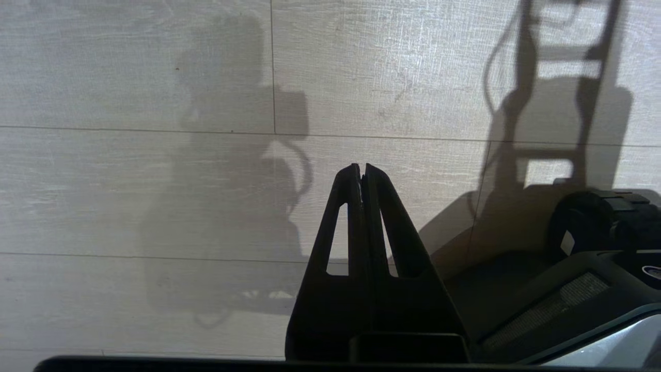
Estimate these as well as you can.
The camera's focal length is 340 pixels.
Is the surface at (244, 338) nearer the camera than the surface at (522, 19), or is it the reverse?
surface at (522, 19)

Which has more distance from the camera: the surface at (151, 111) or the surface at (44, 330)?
surface at (44, 330)

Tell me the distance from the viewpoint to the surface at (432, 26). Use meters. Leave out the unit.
0.388

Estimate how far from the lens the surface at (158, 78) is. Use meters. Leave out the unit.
0.412

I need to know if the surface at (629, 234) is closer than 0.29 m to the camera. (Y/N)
N

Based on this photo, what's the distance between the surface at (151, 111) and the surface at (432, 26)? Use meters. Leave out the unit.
0.361

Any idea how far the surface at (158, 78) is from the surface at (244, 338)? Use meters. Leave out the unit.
0.435

